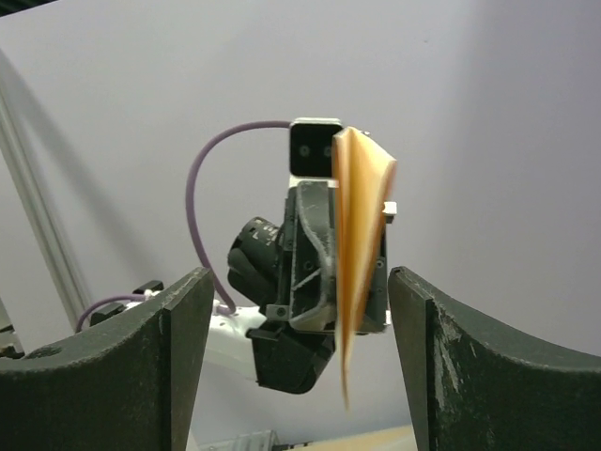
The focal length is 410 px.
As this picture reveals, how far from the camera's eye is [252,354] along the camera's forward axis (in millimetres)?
388

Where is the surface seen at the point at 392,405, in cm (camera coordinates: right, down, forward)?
(19.1, 37.2, 83.2)

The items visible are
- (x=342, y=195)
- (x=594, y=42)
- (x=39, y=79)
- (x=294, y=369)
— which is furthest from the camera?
(x=39, y=79)

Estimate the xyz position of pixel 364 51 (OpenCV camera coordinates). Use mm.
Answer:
(110, -297, 695)

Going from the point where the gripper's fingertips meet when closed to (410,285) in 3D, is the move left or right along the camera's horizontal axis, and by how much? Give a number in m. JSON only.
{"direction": "right", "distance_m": 0.034}

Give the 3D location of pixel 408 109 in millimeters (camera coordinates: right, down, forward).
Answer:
(189, -202, 711)

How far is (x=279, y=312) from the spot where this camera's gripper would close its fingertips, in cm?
12.5

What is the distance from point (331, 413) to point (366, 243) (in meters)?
0.816

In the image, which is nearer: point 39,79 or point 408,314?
point 408,314

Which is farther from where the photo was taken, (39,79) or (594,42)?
(39,79)

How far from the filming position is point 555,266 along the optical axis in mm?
754

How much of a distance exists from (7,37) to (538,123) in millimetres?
950

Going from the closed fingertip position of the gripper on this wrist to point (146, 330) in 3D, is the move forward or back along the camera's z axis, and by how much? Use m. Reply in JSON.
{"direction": "back", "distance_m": 0.053}

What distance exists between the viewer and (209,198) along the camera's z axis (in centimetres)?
76.7

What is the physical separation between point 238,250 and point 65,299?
607 mm

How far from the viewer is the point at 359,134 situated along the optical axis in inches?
5.85

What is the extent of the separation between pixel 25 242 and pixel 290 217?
929 mm

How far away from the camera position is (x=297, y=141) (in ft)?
1.024

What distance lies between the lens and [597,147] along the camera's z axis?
0.701m

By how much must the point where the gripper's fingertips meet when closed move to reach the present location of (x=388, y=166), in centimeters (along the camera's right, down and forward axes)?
(2.7, -4.6, -2.2)

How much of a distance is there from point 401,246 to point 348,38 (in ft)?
1.245

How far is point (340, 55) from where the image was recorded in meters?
0.700

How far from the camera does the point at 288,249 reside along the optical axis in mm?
276

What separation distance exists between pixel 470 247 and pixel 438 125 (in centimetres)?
23.4

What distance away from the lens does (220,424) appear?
88.3 cm

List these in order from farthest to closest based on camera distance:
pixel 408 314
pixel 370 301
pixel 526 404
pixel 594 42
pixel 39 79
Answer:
pixel 39 79 → pixel 594 42 → pixel 370 301 → pixel 408 314 → pixel 526 404

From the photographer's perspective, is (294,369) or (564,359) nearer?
(564,359)
